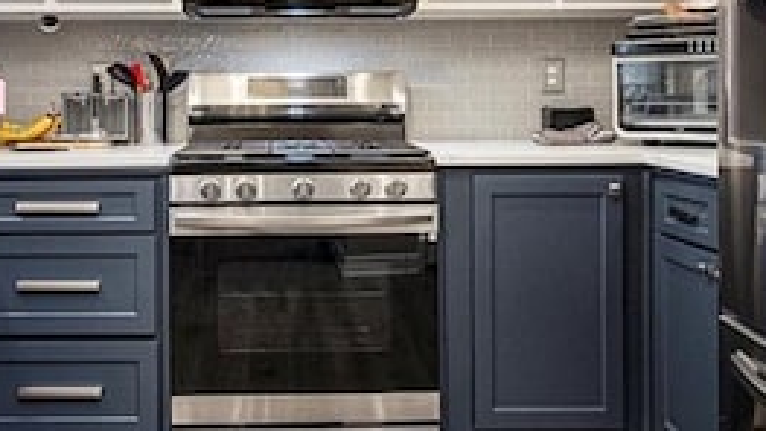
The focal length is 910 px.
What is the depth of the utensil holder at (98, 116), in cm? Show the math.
Opposite edges: (60, 115), (135, 119)
Real size ≈ 25.9 cm
Size in pixels = √((135 - 60)² + (119 - 115)²) = 75 px
Depth = focal length × real size / size in pixels = 910 × 25.9 / 75 = 314.3 cm
